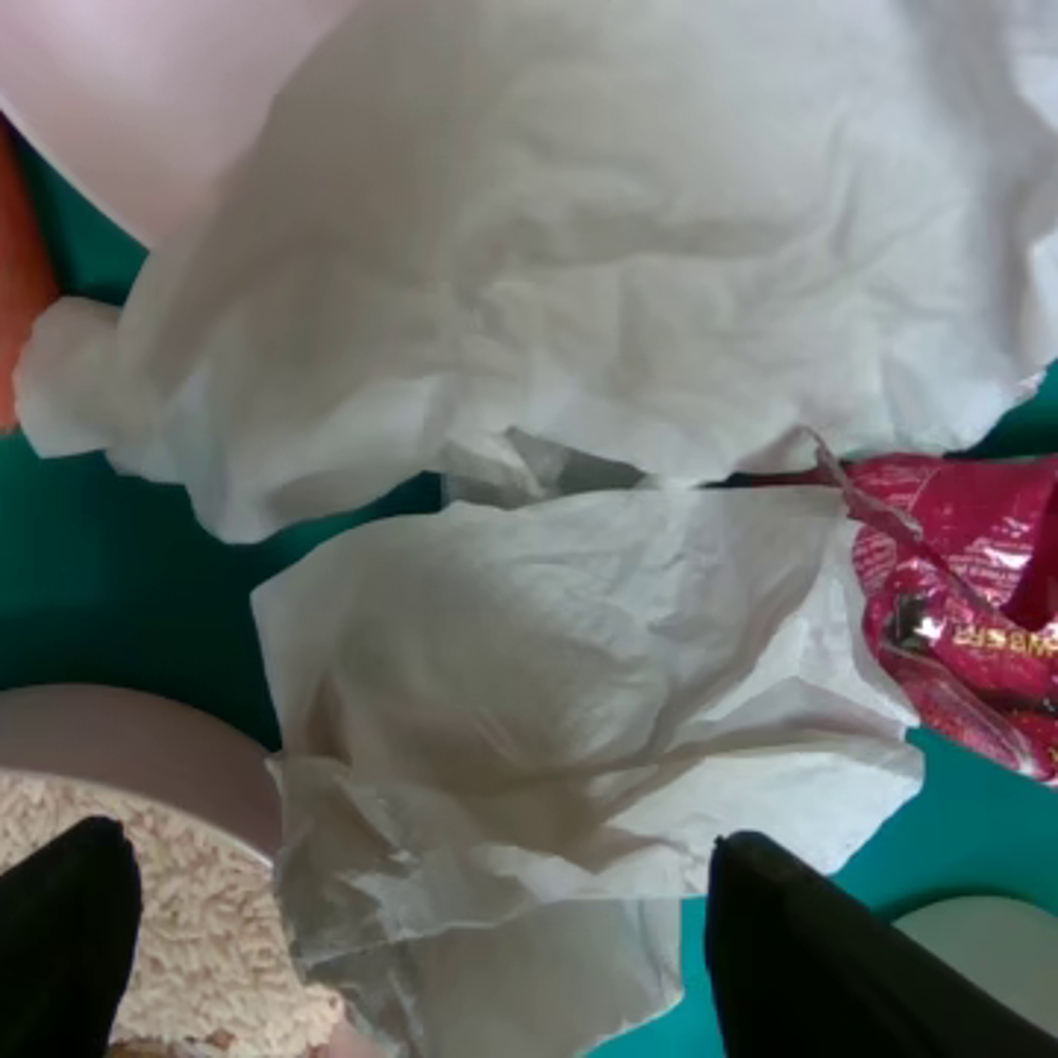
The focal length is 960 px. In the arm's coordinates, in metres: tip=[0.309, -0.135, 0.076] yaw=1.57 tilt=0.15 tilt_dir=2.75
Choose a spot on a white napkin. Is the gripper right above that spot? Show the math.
White napkin: at (583, 692)
Going straight down, the gripper lands at: (408, 758)
Offset right in the image ≈ 0.024 m
Offset up in the image ≈ 0.002 m
Image right, in the arm's axes = (cos(yaw), sin(yaw)) = (cos(1.57), sin(1.57)) = (0.001, 1.000)
Image up, in the arm's axes = (-sin(yaw), cos(yaw)) = (-1.000, 0.001)
Move = offset right × image right + offset up × image up = 0.024 × (0.001, 1.000) + 0.002 × (-1.000, 0.001) = (-0.002, 0.024) m
New position = tip + move = (0.309, -0.135) + (-0.002, 0.024) = (0.307, -0.111) m
Length of the move = √((-0.002)² + 0.024²) = 0.024 m
Lined up (within 0.02 m)? 0.024 ≥ 0.02, so no
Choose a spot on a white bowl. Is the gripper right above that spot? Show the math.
White bowl: at (133, 83)
Going straight down, the gripper lands at: (408, 758)
Offset right in the image ≈ -0.037 m
Offset up in the image ≈ 0.079 m
Image right, in the arm's axes = (cos(yaw), sin(yaw)) = (cos(1.57), sin(1.57)) = (0.001, 1.000)
Image up, in the arm's axes = (-sin(yaw), cos(yaw)) = (-1.000, 0.001)
Move = offset right × image right + offset up × image up = -0.037 × (0.001, 1.000) + 0.079 × (-1.000, 0.001) = (-0.079, -0.037) m
New position = tip + move = (0.309, -0.135) + (-0.079, -0.037) = (0.230, -0.172) m
Length of the move = √((-0.079)² + (-0.037)²) = 0.087 m
Lined up (within 0.02 m)? 0.087 ≥ 0.02, so no
